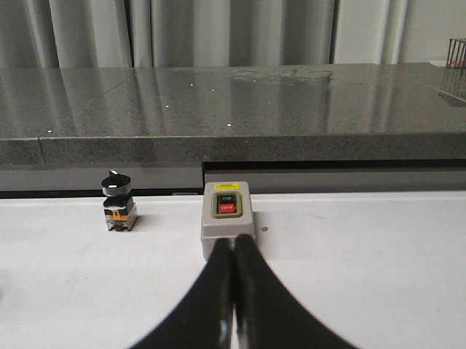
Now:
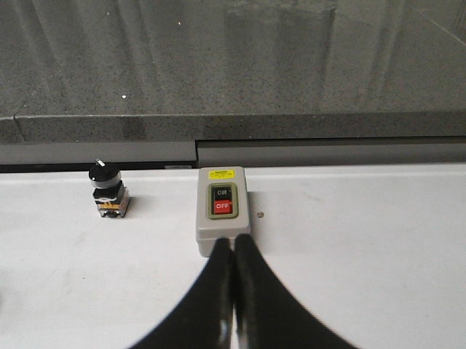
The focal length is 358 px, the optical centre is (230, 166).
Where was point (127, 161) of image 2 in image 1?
[137, 187]
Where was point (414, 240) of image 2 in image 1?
[420, 249]
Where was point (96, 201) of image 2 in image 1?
[105, 210]
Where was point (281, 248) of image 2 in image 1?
[285, 255]
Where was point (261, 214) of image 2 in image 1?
[265, 228]
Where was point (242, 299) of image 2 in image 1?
on the gripper
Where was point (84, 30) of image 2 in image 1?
[106, 89]
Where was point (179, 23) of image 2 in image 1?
[191, 85]
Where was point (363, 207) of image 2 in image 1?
[367, 224]
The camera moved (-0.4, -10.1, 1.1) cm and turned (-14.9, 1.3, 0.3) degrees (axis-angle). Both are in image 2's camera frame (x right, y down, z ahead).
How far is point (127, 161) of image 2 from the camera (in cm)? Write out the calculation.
Match in image 1: (137, 187)
Lens distortion: small
Corrected for the turn = (137, 187) rotated by (14.9, -1.3, -0.3) degrees = (126, 93)
Shift in y = 93 - 161 = -68 px
Pixels from centre = 93 - 166 = -73 px
Depth = (focal length × move down - pixels from centre × move ahead) / shift = (358 × (-10.1) - (-73) × 1.1) / (-68) = (-3615.8 - (-80.3)) / (-68) = -3535.5 / (-68) = 52.0 cm
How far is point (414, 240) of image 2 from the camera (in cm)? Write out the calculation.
Match in image 1: (420, 249)
Lens distortion: small
Corrected for the turn = (420, 249) rotated by (14.9, -1.3, -0.3) degrees = (405, 153)
Shift in y = 153 - 240 = -87 px
Pixels from centre = 153 - 166 = -13 px
Depth = (focal length × move down - pixels from centre × move ahead) / shift = (358 × (-10.1) - (-13) × 1.1) / (-87) = (-3615.8 - (-14.3)) / (-87) = -3601.5 / (-87) = 41.4 cm
